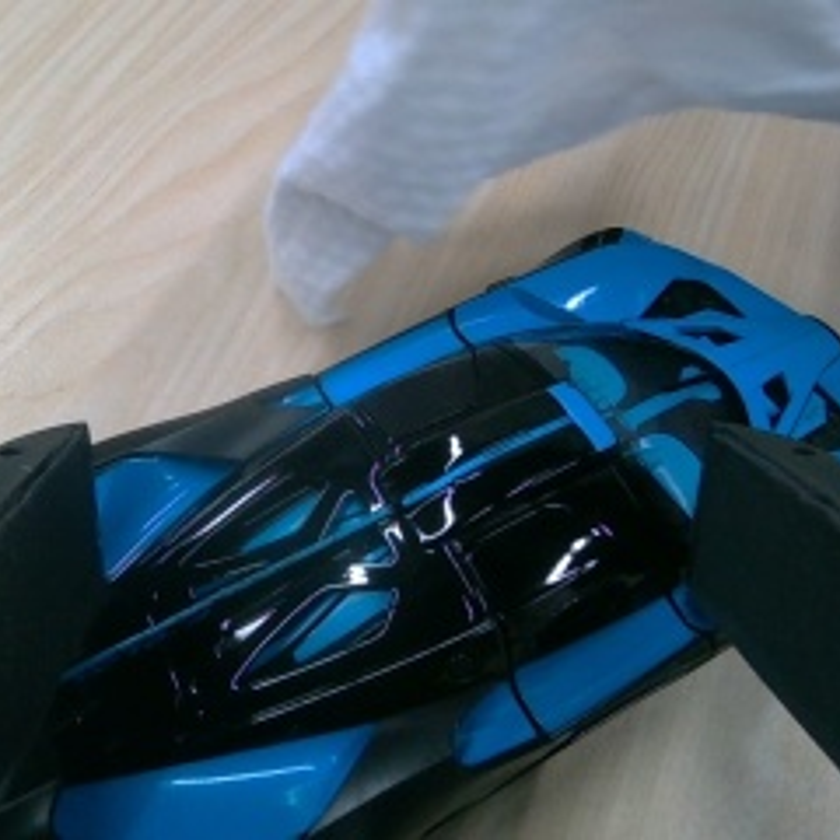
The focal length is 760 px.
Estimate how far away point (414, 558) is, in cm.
9.4
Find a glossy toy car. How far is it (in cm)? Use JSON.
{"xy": [397, 603], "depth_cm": 9.2}
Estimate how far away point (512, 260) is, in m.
0.165
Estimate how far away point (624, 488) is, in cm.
10.0
